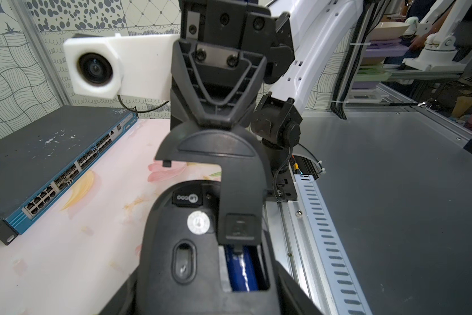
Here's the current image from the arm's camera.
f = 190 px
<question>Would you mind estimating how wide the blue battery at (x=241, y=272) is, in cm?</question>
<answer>1.0 cm.</answer>
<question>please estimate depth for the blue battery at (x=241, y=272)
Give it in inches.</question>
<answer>2.8 in.</answer>
